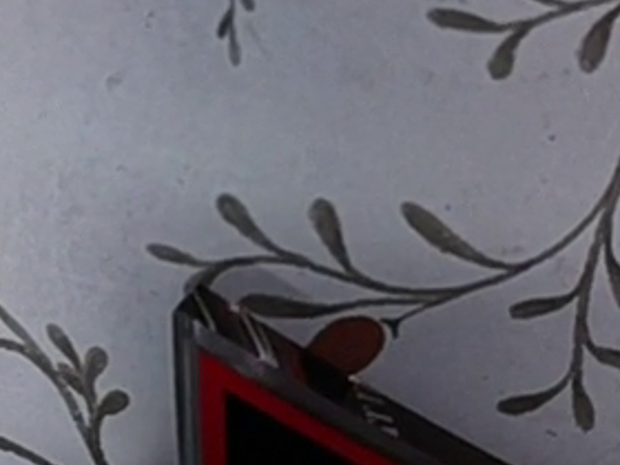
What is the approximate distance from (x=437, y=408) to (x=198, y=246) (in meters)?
0.03

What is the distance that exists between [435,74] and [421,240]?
1.8 centimetres

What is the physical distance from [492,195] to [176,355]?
0.04 m

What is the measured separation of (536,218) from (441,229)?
0.01m

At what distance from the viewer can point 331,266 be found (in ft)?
0.28

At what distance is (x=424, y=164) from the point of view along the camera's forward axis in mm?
80

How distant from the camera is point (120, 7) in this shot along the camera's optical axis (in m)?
0.08

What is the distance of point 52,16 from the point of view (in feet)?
0.26

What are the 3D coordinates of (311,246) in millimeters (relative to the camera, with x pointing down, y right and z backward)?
(2, 0, -84)

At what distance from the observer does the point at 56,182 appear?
3.34 inches

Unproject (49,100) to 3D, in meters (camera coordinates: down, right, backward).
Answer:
(-0.015, -0.030, -0.082)

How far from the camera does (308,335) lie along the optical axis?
87 millimetres

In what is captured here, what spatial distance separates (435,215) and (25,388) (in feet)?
0.19

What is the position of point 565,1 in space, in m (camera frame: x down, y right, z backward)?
(-0.024, 0.027, -0.074)

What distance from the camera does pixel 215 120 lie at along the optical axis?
0.266 feet

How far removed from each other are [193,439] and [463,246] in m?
0.04

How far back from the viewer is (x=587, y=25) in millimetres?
74

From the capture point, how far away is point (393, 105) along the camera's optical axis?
3.11 inches
